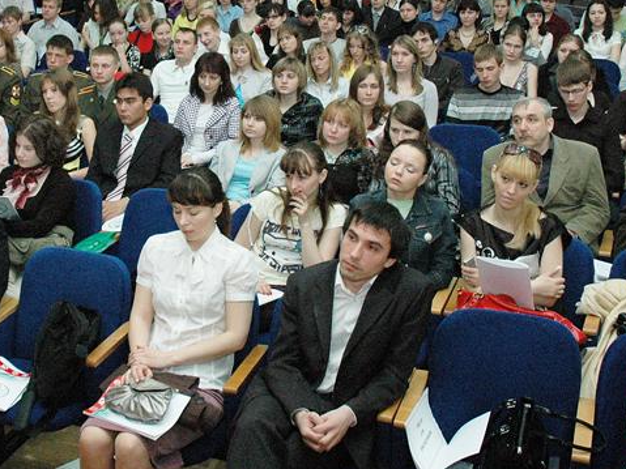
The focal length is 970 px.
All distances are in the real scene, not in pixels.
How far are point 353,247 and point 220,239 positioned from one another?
0.58 m

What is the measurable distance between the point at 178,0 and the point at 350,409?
8789 mm

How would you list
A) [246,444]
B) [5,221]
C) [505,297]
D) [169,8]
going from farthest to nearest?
[169,8]
[5,221]
[505,297]
[246,444]

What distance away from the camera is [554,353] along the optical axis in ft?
10.1

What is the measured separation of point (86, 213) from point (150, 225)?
0.34m

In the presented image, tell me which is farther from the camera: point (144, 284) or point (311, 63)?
point (311, 63)

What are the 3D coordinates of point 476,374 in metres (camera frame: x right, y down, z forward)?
(0.52, 0.45, 3.16)

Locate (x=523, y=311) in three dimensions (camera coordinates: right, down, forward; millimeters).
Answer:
(729, 267, 3430)

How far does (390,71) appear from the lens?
20.3 ft

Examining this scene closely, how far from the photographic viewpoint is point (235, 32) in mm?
9078

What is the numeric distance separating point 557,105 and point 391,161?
2.06m

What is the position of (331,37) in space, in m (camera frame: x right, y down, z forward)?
(0.15, -1.62, 7.95)

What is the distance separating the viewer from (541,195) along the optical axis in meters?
4.59

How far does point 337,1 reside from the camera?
9420mm

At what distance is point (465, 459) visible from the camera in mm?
3037

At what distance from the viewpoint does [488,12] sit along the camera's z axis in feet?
35.9

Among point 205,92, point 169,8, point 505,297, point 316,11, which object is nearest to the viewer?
point 505,297

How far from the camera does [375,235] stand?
3.07 meters

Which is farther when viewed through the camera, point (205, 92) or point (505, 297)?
point (205, 92)

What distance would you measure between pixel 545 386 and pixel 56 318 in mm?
1653

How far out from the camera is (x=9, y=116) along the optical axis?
660cm

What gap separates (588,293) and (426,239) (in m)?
0.65

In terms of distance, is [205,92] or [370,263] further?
[205,92]
